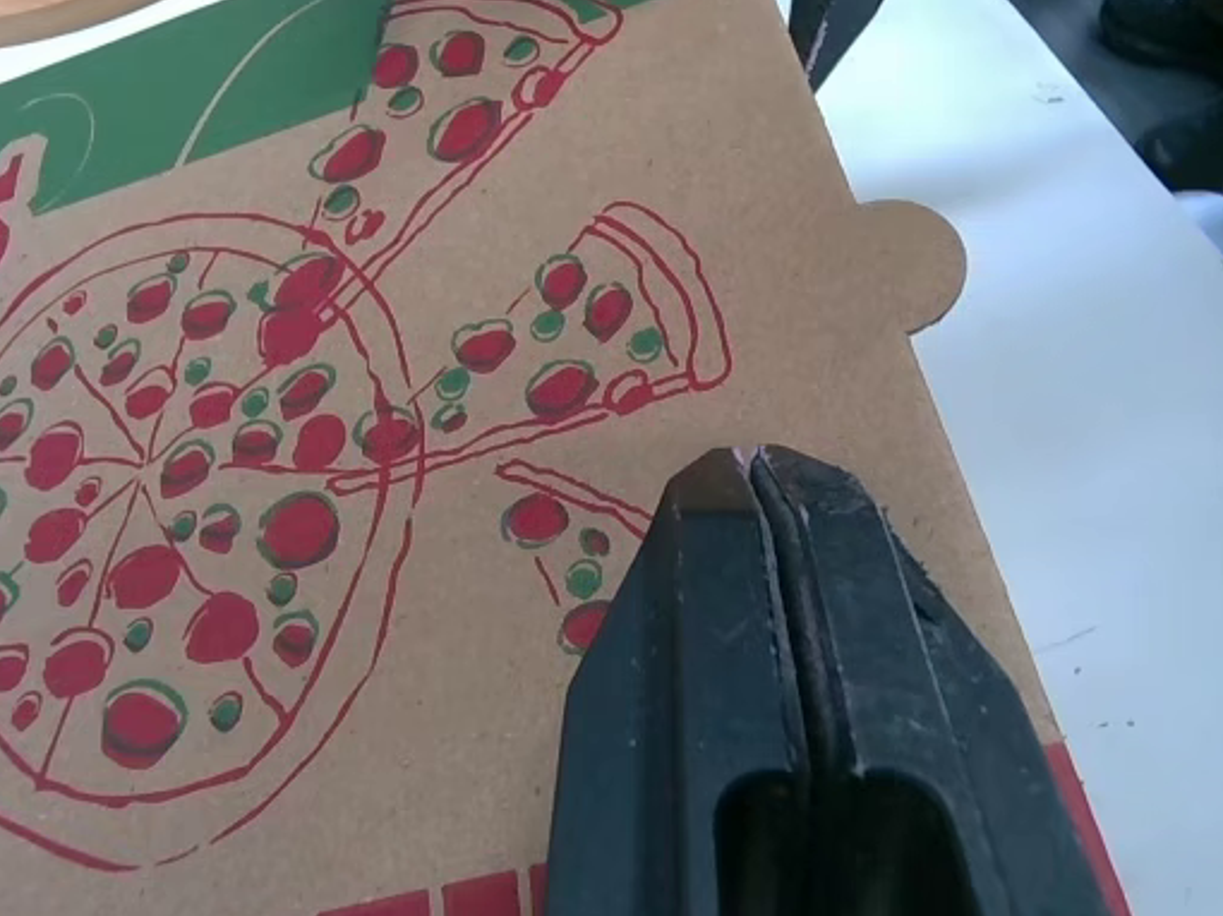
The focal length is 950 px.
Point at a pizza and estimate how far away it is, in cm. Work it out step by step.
Location: (161, 593)
Edge pixels: (86, 862), (254, 217)
Apparent size = sqrt((254 - 86)**2 + (862 - 217)**2) = 667 px
Actual size ~ 9.2 cm
Distance from the camera = focal length * actual size / apparent size = 950 * 9.2 / 667 = 13.1 cm
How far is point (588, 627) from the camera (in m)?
0.103
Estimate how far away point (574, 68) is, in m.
0.148
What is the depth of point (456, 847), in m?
0.095
